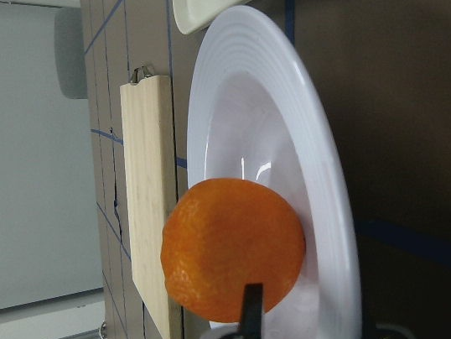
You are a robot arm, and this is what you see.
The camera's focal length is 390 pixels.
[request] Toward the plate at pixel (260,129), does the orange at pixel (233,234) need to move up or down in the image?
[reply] up
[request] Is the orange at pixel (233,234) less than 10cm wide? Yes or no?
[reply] Yes
